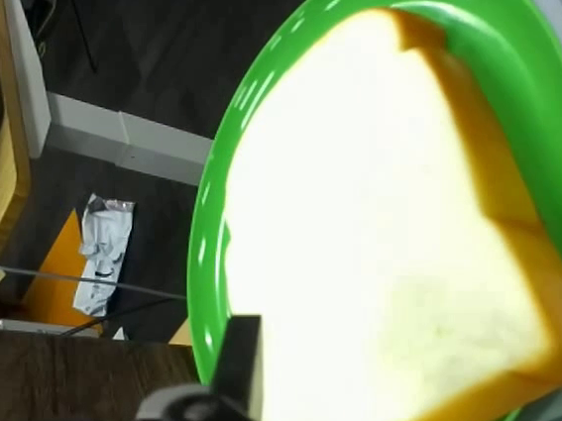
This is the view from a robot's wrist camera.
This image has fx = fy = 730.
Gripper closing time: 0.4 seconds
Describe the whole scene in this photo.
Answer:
A bright green dish holding an overexposed white item with yellow-orange edges fills much of the view. To the left is a dark floor area with a pale strip across it, a crumpled white packet, an orange patch and thin cables. A blurry part of the gripper shows at the bottom edge.
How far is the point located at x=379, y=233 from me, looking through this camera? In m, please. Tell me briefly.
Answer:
The depth is 0.2 m.
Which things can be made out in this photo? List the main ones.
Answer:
Green dish, pale yellow-edged item, crumpled white packet, thin cables, part of the gripper
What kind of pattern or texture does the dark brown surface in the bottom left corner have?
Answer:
A wood grain look
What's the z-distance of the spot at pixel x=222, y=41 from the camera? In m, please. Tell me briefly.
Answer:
About 2.3 m from the camera.
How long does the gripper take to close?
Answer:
The gripper takes 0.4 seconds to close.
